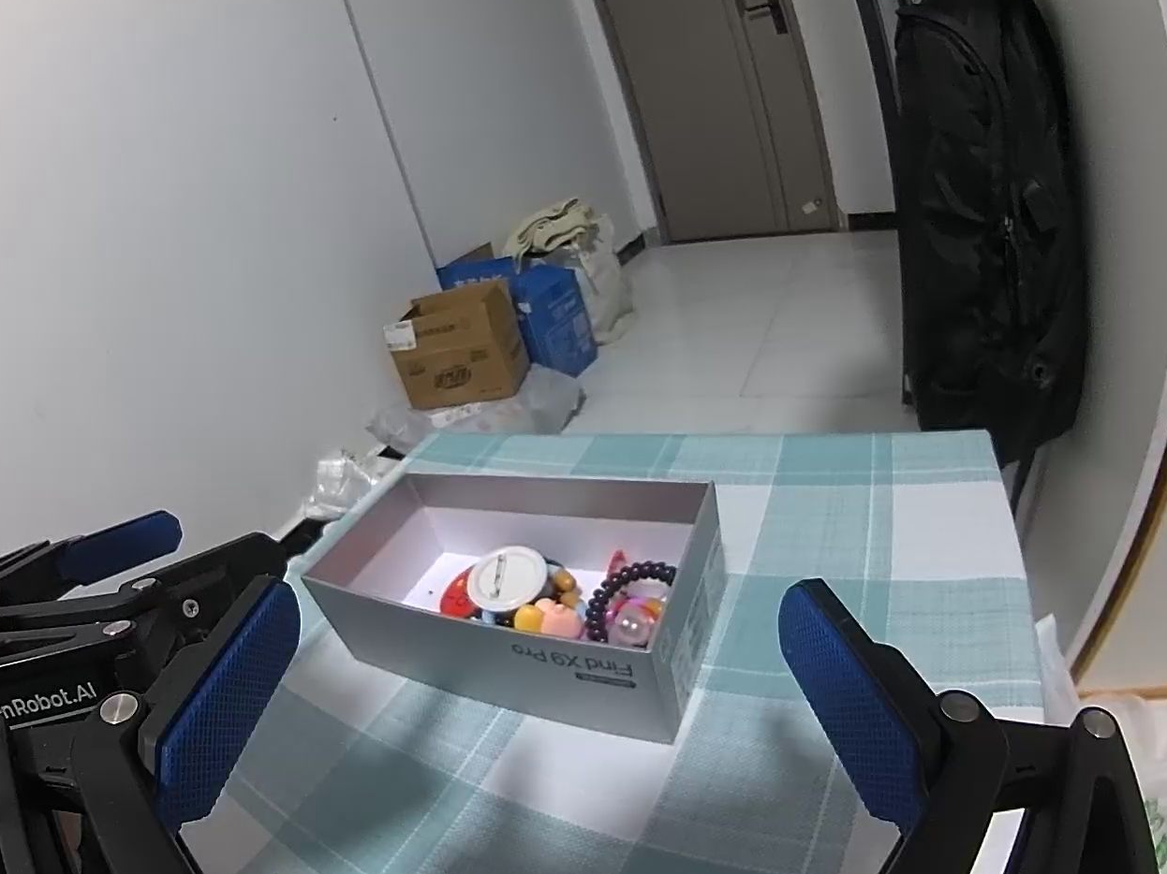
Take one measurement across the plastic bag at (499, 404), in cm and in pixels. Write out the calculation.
Real size ≈ 49.8 cm
Edges: (370, 421), (582, 394)
Apparent size = sqrt((582 - 370)^2 + (421 - 394)^2) = 214 px
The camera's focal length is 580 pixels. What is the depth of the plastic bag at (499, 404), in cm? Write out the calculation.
Distance from the camera = focal length * real size / apparent size = 580 * 49.8 / 214 = 135.0 cm
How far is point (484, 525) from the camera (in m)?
0.323
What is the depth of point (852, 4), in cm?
157.0
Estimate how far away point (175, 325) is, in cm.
90.0
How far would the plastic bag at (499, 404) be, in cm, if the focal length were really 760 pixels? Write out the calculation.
Distance from the camera = focal length * real size / apparent size = 760 * 49.8 / 214 = 176.9 cm
